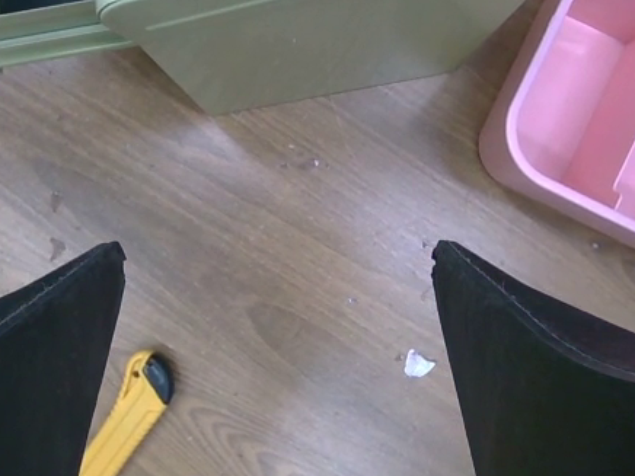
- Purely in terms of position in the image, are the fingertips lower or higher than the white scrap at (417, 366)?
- higher
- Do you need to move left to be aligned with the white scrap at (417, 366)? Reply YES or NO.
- NO
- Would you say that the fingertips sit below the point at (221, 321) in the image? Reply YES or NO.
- NO
